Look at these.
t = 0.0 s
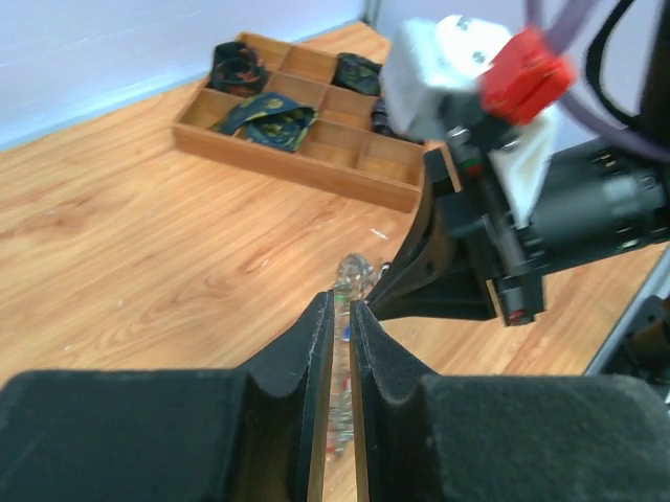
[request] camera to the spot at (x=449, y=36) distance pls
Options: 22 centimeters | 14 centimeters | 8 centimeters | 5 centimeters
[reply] 14 centimeters
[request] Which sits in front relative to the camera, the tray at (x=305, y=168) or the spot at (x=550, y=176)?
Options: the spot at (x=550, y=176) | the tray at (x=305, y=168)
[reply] the spot at (x=550, y=176)
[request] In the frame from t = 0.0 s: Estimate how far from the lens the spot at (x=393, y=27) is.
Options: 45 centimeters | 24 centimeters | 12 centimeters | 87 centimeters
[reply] 87 centimeters
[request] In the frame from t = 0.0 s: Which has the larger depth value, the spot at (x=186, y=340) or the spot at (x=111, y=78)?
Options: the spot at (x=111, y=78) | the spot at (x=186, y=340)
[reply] the spot at (x=111, y=78)
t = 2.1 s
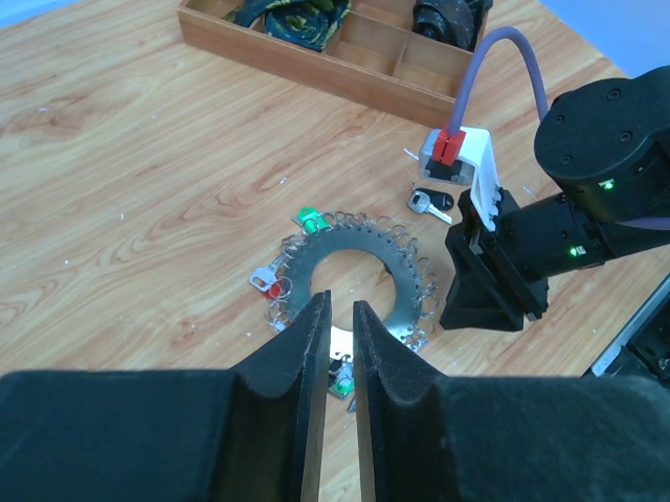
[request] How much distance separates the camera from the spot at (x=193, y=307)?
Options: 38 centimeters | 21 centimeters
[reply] 38 centimeters
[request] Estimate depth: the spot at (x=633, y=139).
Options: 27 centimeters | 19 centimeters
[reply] 19 centimeters
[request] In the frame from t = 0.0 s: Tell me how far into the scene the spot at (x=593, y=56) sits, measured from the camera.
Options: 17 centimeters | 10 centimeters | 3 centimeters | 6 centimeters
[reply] 17 centimeters
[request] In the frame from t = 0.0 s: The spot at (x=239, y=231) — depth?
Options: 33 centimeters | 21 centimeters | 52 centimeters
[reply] 52 centimeters
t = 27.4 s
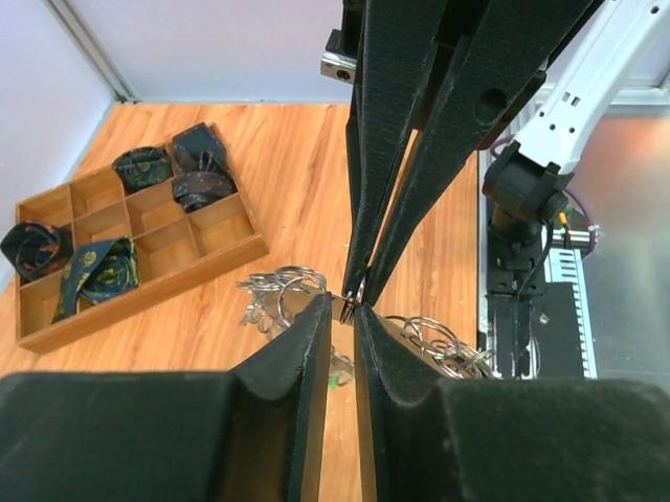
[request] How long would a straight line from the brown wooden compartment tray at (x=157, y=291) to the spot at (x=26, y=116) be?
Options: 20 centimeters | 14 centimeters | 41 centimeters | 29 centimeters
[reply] 41 centimeters
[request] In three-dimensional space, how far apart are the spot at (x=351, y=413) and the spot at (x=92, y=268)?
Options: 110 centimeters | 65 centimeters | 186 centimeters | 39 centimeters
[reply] 39 centimeters
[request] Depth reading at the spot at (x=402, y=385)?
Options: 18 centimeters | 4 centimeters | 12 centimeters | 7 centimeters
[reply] 7 centimeters
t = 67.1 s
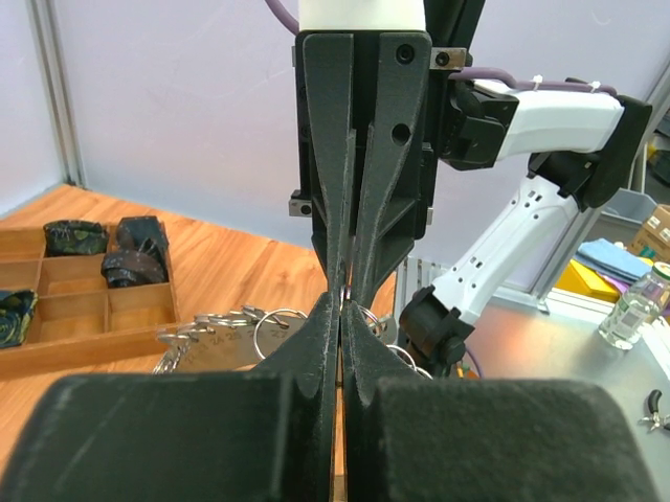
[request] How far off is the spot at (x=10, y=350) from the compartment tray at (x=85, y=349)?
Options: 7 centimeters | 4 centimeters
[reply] 7 centimeters
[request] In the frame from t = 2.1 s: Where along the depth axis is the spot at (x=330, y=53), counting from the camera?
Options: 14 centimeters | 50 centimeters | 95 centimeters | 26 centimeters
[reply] 50 centimeters
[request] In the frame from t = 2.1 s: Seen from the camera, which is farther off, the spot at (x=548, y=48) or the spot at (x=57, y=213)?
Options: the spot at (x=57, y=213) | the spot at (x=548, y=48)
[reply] the spot at (x=548, y=48)
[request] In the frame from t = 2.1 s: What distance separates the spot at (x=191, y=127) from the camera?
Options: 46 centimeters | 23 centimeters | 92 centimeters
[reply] 46 centimeters
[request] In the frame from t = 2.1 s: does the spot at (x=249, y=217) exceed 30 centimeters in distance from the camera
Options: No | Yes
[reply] Yes
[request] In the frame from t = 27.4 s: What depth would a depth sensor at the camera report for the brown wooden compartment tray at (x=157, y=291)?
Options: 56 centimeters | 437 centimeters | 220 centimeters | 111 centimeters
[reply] 56 centimeters
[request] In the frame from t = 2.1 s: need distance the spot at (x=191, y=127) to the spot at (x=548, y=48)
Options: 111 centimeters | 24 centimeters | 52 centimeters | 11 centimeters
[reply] 52 centimeters
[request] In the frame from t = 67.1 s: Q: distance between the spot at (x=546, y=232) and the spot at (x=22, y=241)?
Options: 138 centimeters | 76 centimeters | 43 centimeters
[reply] 76 centimeters
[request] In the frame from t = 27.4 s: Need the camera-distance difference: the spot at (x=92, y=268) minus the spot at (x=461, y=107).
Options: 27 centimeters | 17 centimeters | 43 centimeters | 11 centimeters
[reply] 43 centimeters
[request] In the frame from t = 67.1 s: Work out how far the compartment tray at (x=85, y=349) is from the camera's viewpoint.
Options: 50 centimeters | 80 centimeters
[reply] 50 centimeters
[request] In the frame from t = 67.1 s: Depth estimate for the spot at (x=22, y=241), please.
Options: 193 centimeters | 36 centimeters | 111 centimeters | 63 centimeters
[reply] 63 centimeters
